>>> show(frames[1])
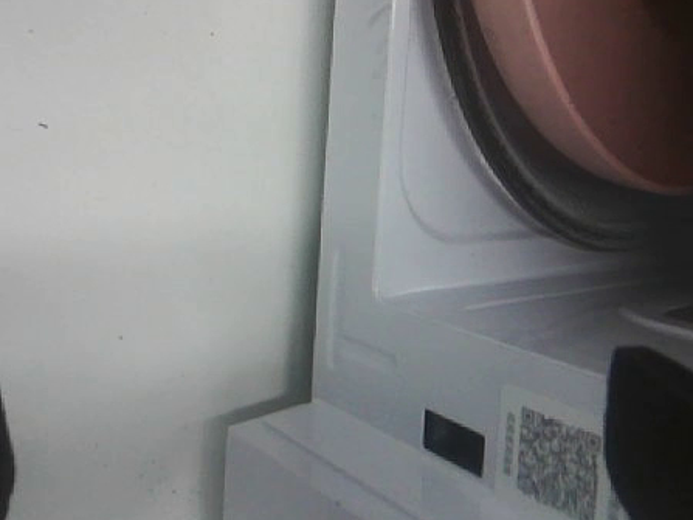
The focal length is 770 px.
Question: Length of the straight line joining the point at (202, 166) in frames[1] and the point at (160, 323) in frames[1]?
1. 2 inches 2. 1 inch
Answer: 1

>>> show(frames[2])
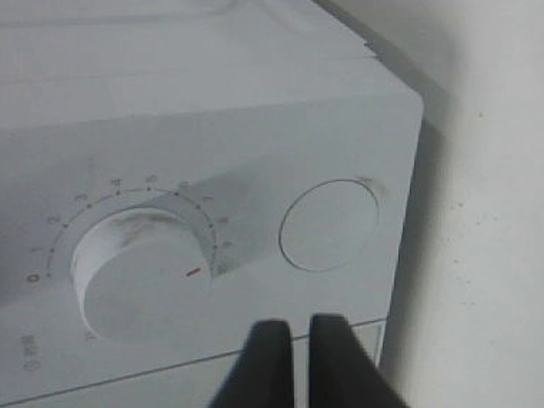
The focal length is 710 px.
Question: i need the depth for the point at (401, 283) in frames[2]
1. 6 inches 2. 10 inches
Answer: 2

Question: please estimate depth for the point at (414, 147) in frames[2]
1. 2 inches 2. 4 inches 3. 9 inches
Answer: 3

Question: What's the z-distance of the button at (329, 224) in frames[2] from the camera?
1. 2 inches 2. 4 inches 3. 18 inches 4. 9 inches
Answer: 4

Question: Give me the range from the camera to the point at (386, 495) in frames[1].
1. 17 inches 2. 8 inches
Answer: 2

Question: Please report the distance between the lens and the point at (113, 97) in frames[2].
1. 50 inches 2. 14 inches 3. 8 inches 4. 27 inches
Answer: 3

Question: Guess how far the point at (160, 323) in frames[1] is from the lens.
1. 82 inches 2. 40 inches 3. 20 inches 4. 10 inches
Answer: 4

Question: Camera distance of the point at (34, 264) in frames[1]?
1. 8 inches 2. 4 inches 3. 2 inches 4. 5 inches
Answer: 1

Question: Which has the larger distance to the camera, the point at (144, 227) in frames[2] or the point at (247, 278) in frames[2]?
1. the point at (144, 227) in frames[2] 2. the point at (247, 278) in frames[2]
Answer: 2

